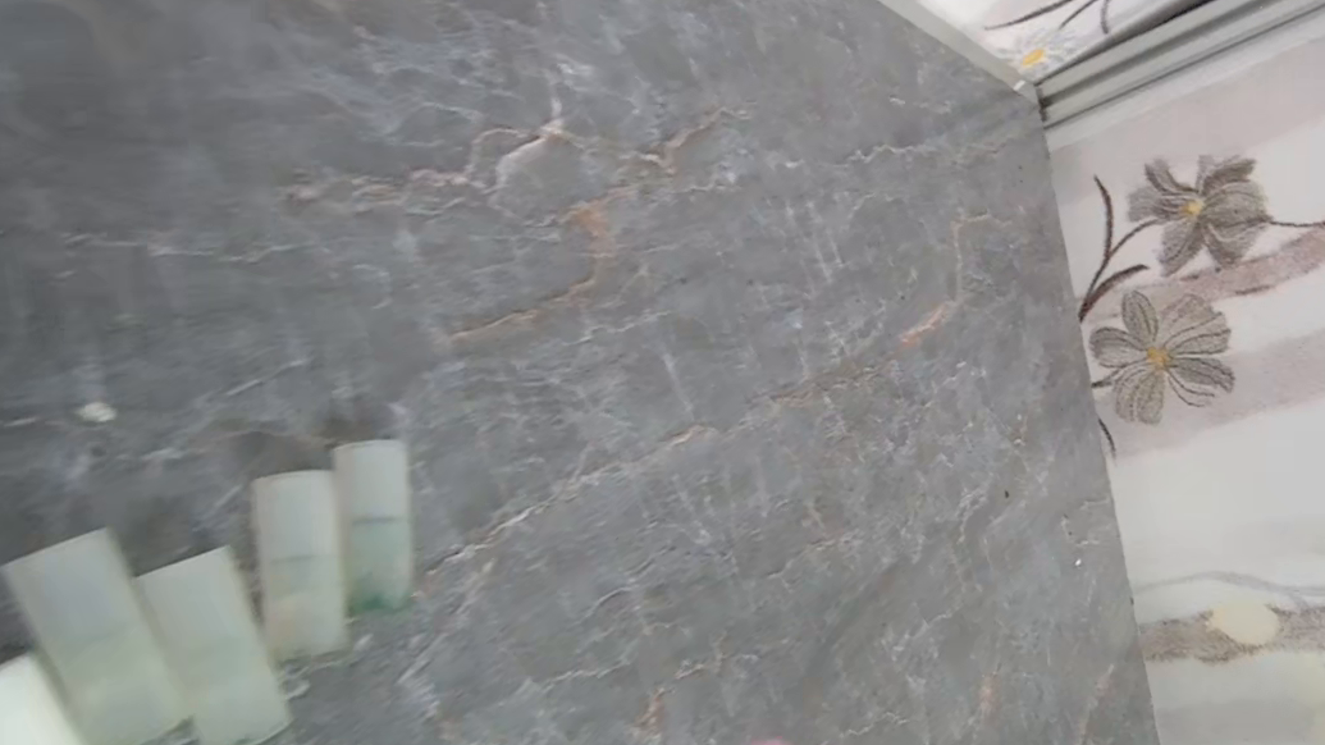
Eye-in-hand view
the loose cap at (200, 652) size along longest axis ... 35 mm
the loose cap at (200, 652) camera depth ... 158 mm
